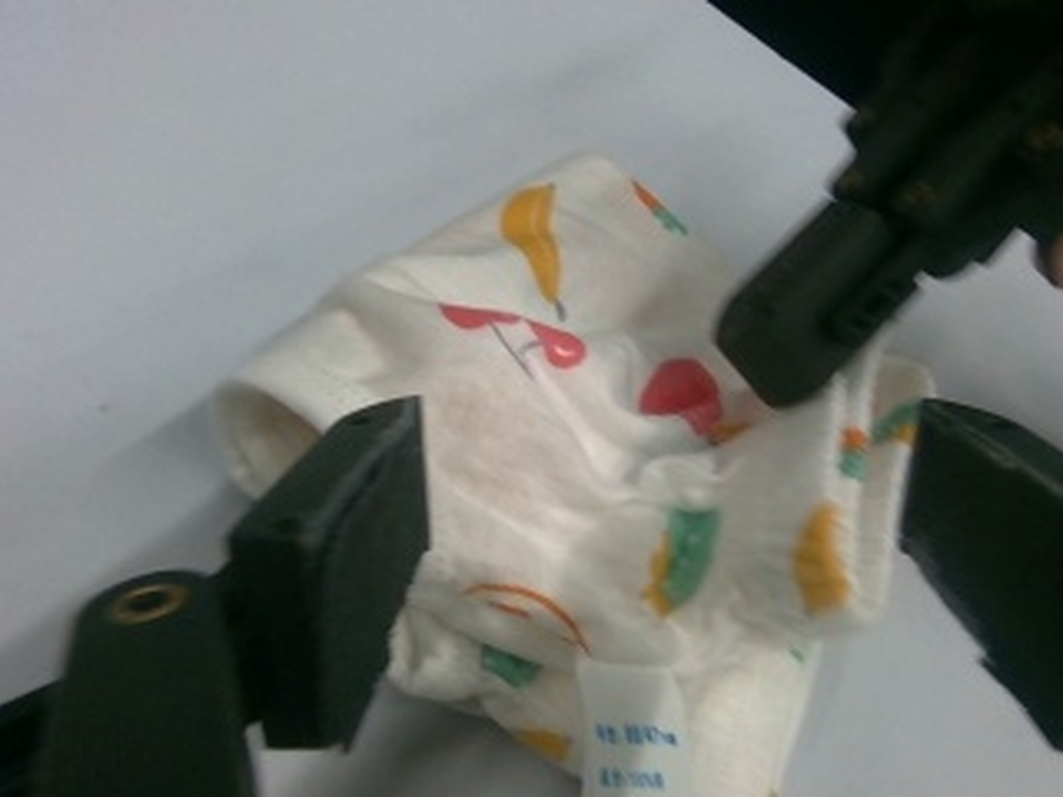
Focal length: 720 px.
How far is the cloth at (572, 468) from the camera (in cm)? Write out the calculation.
True span ≈ 11.3 cm
Endpoints: (321, 304), (829, 637)
Span in pixels = √((829 - 321)² + (637 - 304)²) = 607 px
Distance from the camera = focal length · true span / span in pixels = 720 · 11.3 / 607 = 13.4 cm
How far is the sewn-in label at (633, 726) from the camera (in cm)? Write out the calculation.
True span ≈ 1.5 cm
Endpoints: (587, 728), (684, 725)
Span in pixels = √((684 - 587)² + (728 - 725)²) = 97 px
Distance from the camera = focal length · true span / span in pixels = 720 · 1.5 / 97 = 11.1 cm
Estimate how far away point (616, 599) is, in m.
0.12
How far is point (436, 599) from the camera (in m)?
0.11
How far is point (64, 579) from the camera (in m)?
0.12
